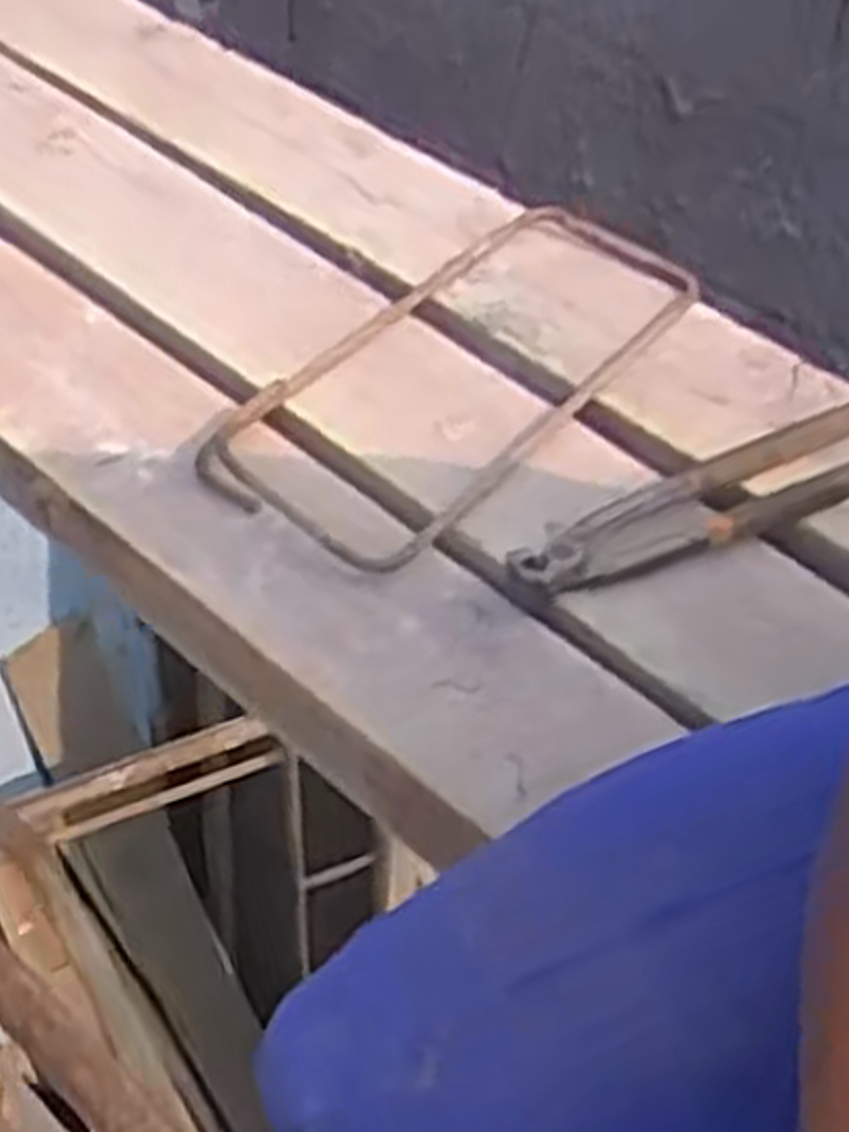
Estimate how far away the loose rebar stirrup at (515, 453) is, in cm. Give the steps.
Edge pixels: (244, 511), (636, 242)
Real size ≈ 25.4 cm
Size in the image = sqrt((636 - 244)^2 + (511 - 242)^2) = 475 px
Focal length ≈ 1510 px
Distance = focal length * real size / size in the image = 1510 * 25.4 / 475 = 80.7 cm
